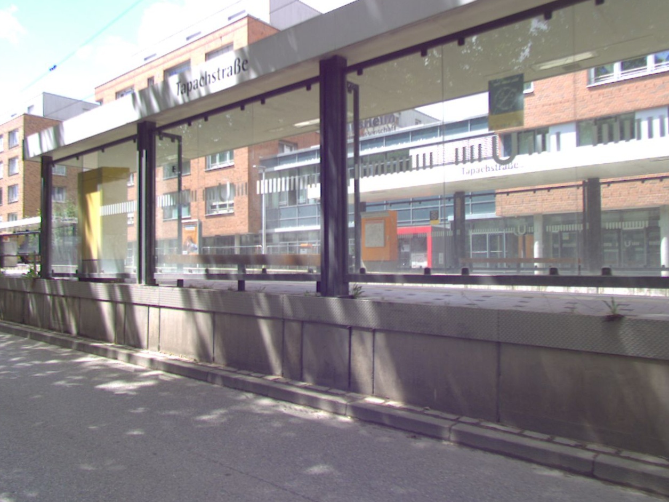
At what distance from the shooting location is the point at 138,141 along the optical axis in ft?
28.7

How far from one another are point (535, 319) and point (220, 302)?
12.1ft

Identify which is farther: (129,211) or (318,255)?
(129,211)

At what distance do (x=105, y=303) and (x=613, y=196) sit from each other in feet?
23.2

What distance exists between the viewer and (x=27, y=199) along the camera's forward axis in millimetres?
51367

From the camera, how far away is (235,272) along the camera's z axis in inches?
253

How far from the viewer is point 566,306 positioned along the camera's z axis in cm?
453

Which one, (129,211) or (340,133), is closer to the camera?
(340,133)

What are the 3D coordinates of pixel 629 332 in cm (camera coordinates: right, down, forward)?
(196, 52, 362)

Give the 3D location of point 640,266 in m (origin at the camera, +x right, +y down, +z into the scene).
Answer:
(2.11, 0.10, 3.77)

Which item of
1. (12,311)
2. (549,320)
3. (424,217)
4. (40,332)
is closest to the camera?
(549,320)

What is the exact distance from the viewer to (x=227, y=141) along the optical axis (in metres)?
8.97

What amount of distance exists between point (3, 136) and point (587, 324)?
64.0 m

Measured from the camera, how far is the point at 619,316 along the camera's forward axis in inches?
146

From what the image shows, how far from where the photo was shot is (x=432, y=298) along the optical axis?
213 inches

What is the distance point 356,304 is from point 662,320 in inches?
96.0

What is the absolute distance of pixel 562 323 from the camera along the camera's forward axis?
393cm

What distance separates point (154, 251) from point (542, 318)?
5.39 m

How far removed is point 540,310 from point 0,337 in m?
9.30

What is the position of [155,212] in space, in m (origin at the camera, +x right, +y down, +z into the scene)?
(-2.60, -0.55, 7.60)

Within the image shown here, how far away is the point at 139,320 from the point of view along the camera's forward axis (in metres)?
7.46

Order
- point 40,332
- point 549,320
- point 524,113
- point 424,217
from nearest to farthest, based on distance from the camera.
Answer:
point 549,320, point 524,113, point 424,217, point 40,332

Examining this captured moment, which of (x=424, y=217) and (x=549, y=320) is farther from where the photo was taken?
(x=424, y=217)
